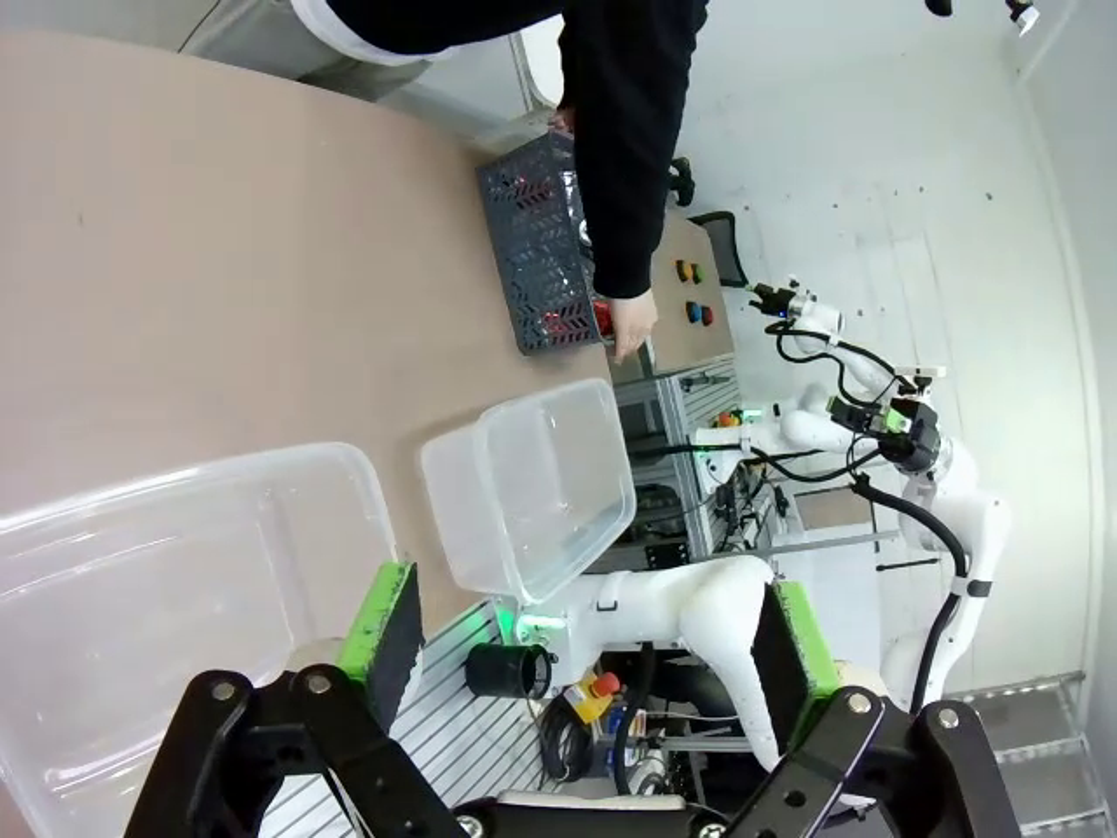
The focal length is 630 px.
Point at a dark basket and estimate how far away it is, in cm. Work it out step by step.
Pixel: (529, 191)
Endpoints: (522, 146), (556, 348)
Size in pixels = sqrt((556 - 522)^2 + (348 - 146)^2) = 205 px
Physical size: about 27.5 cm
Depth = focal length * physical size / size in pixels = 630 * 27.5 / 205 = 84.5 cm
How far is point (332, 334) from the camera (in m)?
0.578
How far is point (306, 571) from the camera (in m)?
0.509
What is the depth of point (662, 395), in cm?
206.5
